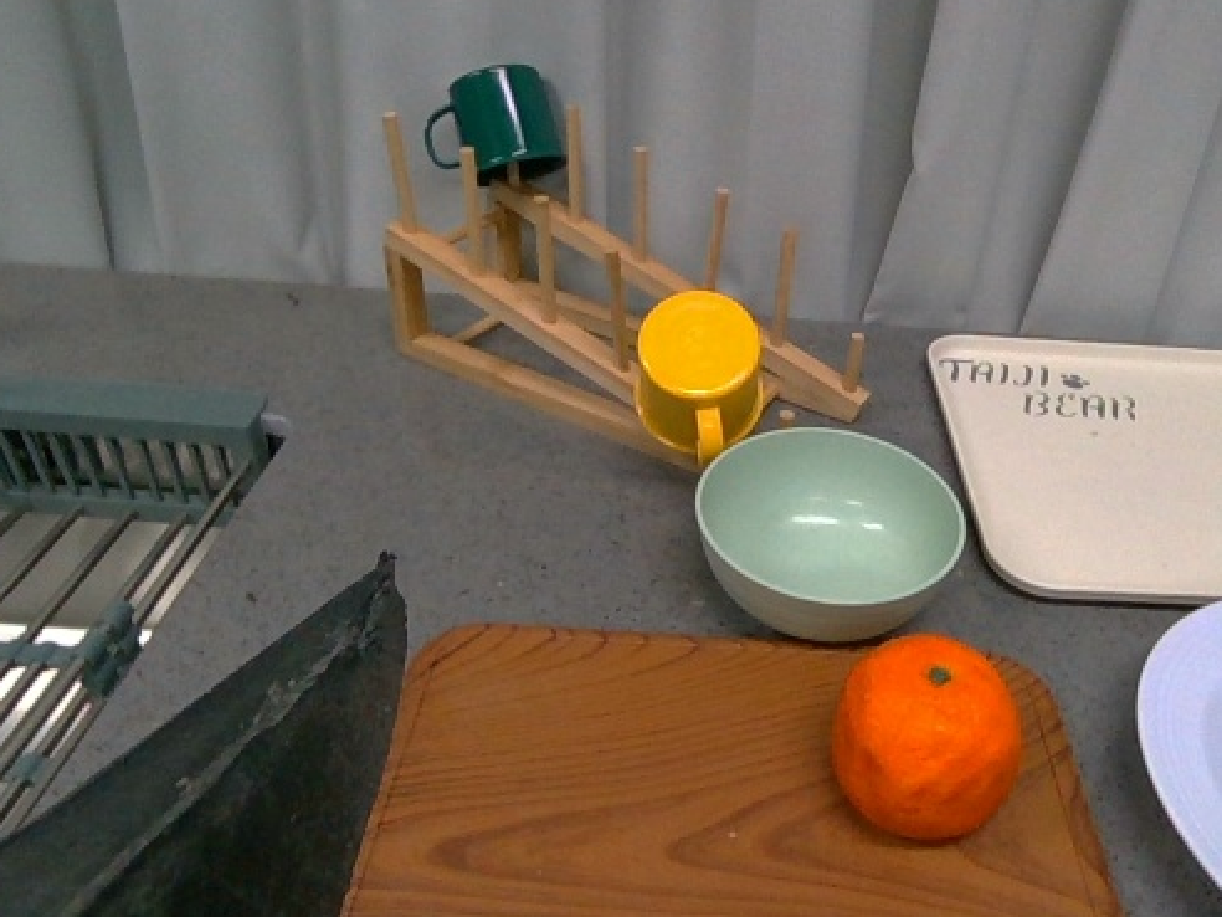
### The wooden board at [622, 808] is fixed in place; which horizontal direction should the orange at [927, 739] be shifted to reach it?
left

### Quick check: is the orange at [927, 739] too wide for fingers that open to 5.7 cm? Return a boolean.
true

